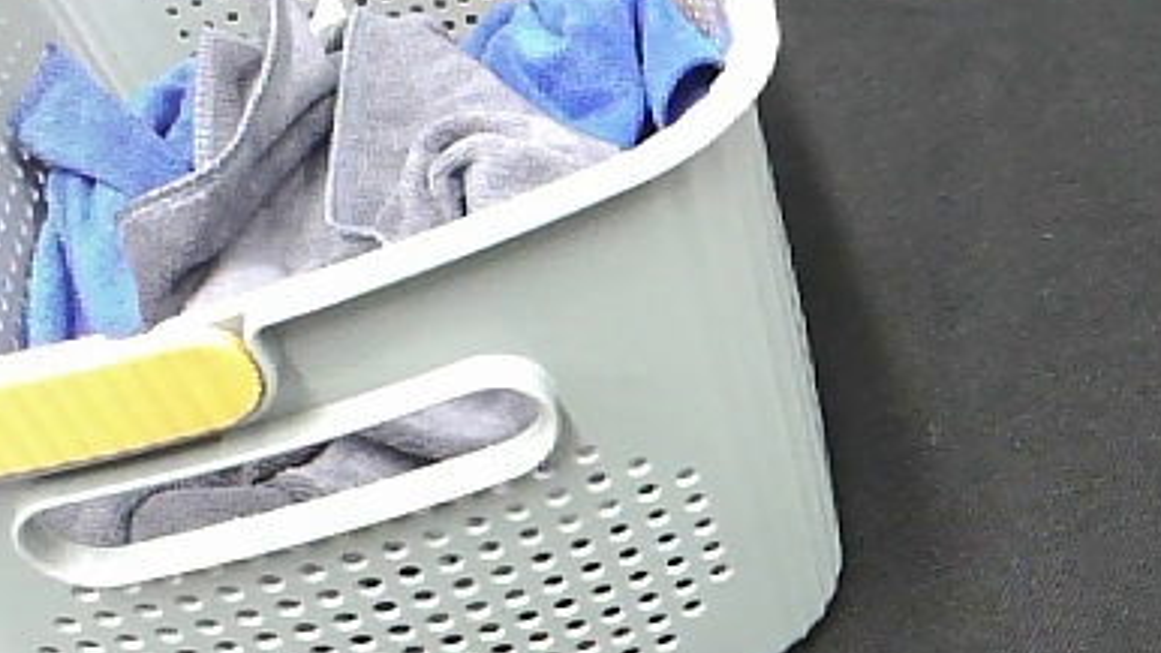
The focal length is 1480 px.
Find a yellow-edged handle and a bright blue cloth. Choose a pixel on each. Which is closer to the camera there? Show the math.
Yellow-edged handle: at (22, 428), depth: about 29.8 cm
Bright blue cloth: at (578, 43), depth: about 51.2 cm
Compare the depths: 29.8 < 51.2
Closer to the camera: yellow-edged handle
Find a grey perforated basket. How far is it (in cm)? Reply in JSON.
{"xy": [533, 612], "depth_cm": 38.2}
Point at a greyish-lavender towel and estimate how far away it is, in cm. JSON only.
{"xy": [356, 145], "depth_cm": 46.3}
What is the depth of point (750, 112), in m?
0.313
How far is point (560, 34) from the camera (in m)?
0.514
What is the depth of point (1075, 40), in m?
0.604
